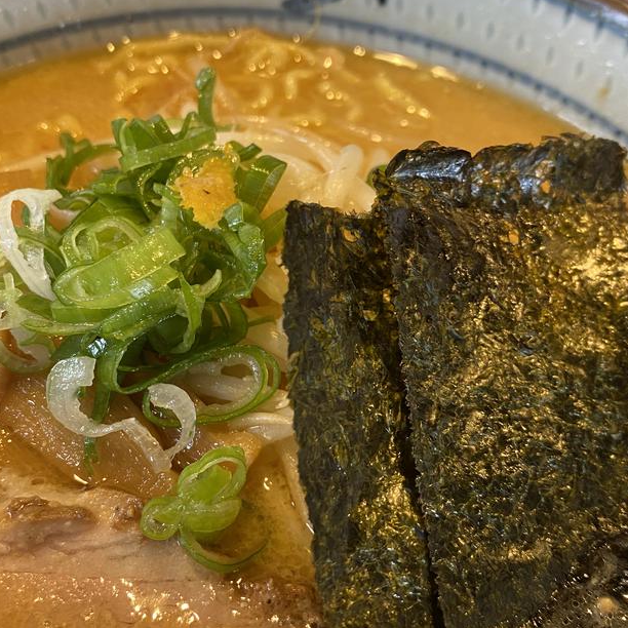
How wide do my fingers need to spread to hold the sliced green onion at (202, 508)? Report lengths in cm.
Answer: 1.6 centimetres.
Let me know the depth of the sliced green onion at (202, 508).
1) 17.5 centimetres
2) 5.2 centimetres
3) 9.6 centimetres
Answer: 1
